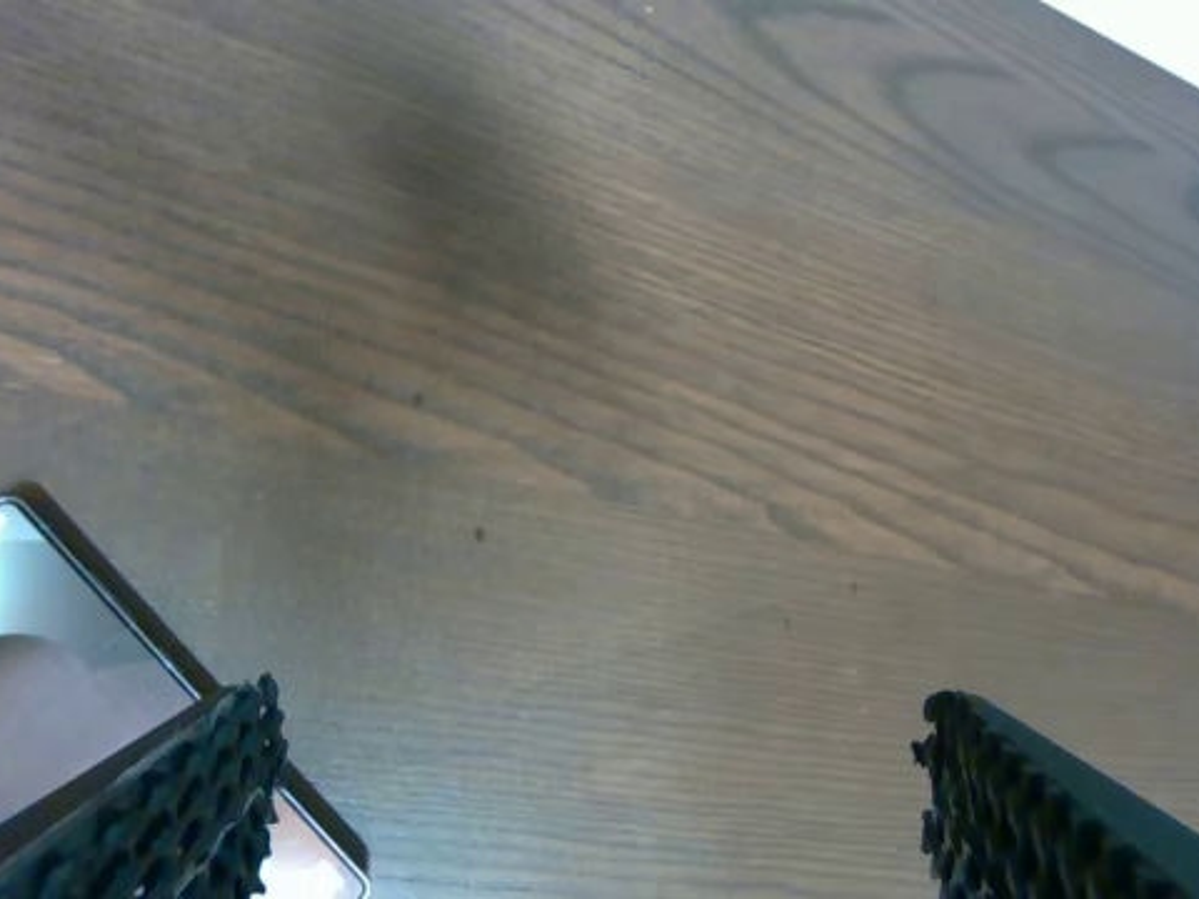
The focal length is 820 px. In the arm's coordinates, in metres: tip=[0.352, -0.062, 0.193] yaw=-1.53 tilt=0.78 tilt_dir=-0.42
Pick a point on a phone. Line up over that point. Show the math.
Phone: at (3, 665)
Where the gripper would land: (378, 668)
Offset right in the picture ≈ -0.104 m
Offset up in the picture ≈ 0.001 m
Picture right, in the arm's axes = (cos(yaw), sin(yaw)) = (cos(-1.53), sin(-1.53)) = (0.041, -0.999)
Picture up, in the arm's axes = (-sin(yaw), cos(yaw)) = (0.999, 0.041)
Move = offset right × picture right + offset up × picture up = -0.104 × (0.041, -0.999) + 0.001 × (0.999, 0.041) = (-0.003, 0.104) m
New position = tip + move = (0.352, -0.062) + (-0.003, 0.104) = (0.349, 0.042) m
Length of the move = √((-0.003)² + 0.104²) = 0.104 m
Lined up before moving (within 0.02 m)? 0.104 ≥ 0.02, so no
